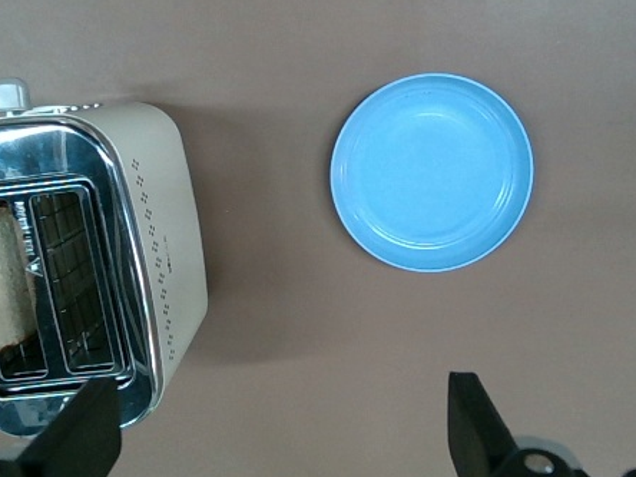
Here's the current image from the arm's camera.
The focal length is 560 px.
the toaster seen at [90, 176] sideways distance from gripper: left by 15.2 centimeters
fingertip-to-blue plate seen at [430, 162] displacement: right by 11.8 centimeters, then up by 4.0 centimeters, then forward by 39.9 centimeters
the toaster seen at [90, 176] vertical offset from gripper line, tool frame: up by 4.1 centimeters
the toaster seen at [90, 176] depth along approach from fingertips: 22.7 centimeters
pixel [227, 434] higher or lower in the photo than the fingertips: lower
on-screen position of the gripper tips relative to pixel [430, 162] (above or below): below
